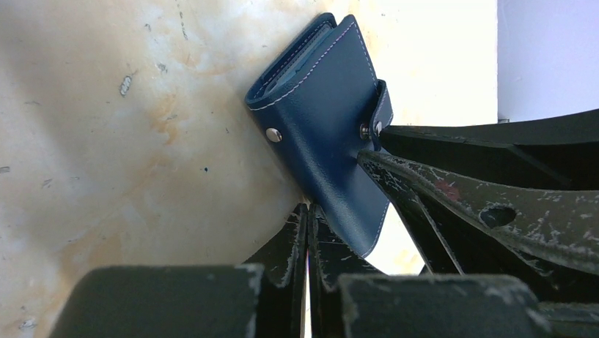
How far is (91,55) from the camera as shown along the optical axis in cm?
8.5

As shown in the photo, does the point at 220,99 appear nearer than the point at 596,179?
No

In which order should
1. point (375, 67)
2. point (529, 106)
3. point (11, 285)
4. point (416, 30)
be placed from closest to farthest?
point (11, 285) < point (375, 67) < point (416, 30) < point (529, 106)

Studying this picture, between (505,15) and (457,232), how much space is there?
544mm

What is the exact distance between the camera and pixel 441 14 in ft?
0.911

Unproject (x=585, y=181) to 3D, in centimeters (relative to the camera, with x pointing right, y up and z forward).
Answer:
(8.3, -0.4, 8.9)

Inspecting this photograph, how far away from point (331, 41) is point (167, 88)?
73mm

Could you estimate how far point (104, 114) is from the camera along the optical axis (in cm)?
8.9

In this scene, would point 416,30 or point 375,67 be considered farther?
point 416,30

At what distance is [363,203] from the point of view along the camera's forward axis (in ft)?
0.541

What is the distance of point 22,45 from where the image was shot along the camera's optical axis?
75mm

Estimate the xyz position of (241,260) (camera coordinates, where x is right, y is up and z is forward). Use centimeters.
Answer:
(-2.4, -3.7, 13.0)

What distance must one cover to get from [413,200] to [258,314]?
0.114m

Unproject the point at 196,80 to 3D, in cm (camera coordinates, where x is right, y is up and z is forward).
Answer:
(-3.5, 3.0, 10.8)

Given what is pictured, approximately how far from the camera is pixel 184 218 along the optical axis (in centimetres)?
10.9

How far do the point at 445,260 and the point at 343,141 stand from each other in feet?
0.224

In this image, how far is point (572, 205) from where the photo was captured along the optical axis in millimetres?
72

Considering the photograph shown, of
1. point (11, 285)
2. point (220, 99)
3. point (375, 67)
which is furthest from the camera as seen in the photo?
point (375, 67)

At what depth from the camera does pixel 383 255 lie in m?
0.231

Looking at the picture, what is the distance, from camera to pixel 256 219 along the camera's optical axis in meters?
0.134

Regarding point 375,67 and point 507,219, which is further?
point 375,67

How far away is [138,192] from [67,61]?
0.039 metres

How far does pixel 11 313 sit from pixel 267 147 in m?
0.092
